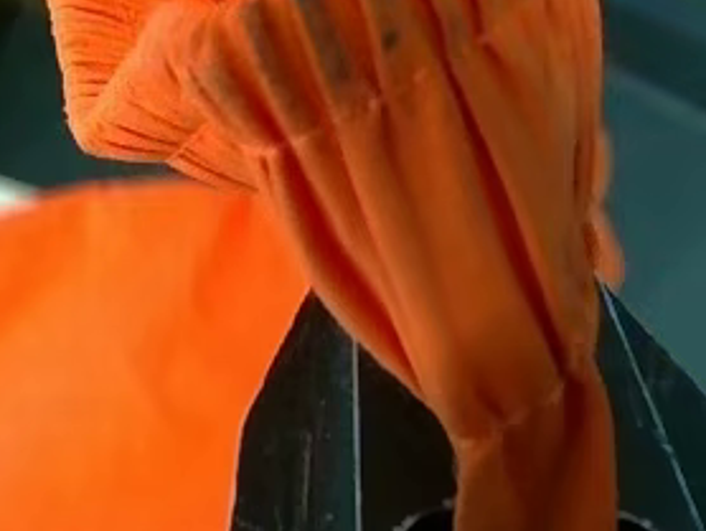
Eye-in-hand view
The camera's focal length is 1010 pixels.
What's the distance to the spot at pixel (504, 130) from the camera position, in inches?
Approx. 2.4 inches.
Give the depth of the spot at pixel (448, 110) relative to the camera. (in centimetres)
Approx. 6.0 centimetres.
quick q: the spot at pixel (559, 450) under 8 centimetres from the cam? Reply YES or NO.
YES.
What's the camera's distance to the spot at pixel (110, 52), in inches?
Approx. 4.8 inches.
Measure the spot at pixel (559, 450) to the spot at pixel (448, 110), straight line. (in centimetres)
Approx. 2.2 centimetres.
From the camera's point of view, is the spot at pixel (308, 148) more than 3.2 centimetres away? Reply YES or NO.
YES.
